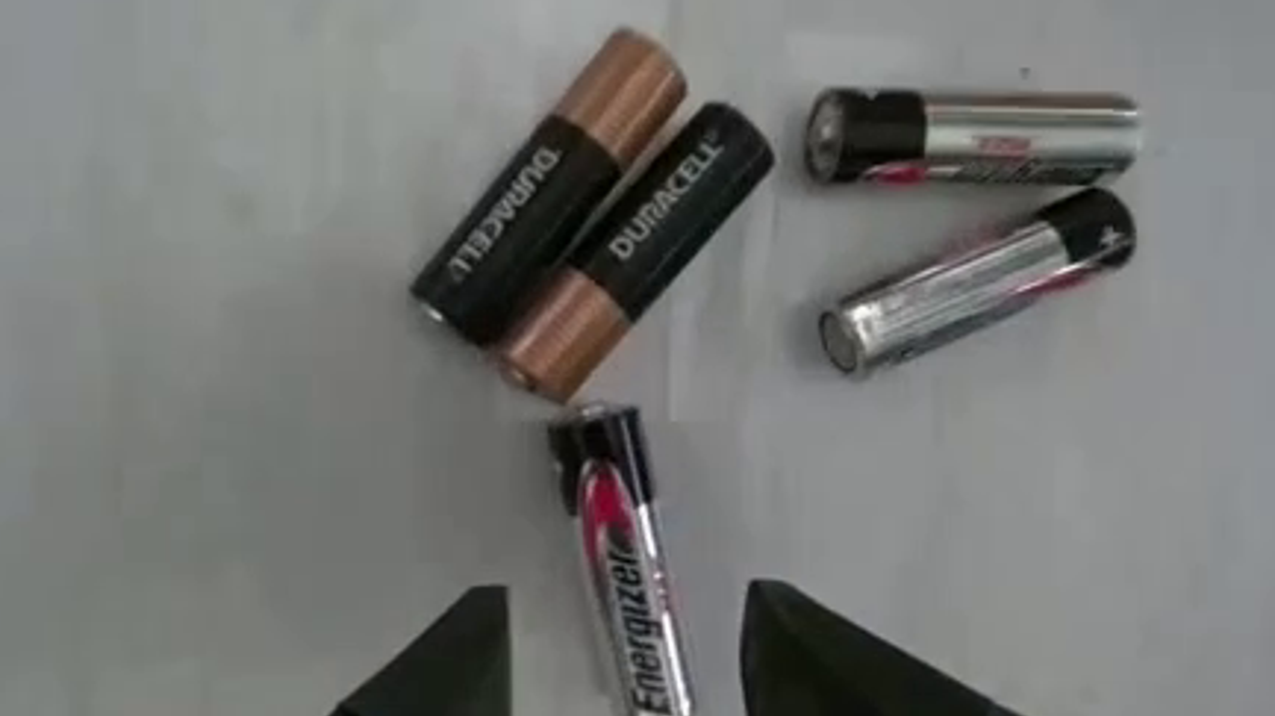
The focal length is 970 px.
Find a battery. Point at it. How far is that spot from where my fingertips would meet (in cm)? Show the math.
Where the fingertips would meet: pixel (634, 646), depth: about 10.9 cm
Battery: pixel (596, 440), depth: about 14.0 cm
Ahead = object depth - fingertip depth = 14.0 - 10.9 = 3.1 cm
Right of the fingertips: about -0.2 cm
Down from the fingertips: about -2.4 cm
Distance = sqrt(ahead^2 + right^2 + down^2) = sqrt(3.1^2 + (-0.2)^2 + (-2.4)^2) = 3.9 cm
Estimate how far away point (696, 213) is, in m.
0.137
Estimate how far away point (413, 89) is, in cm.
14.1
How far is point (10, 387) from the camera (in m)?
0.137
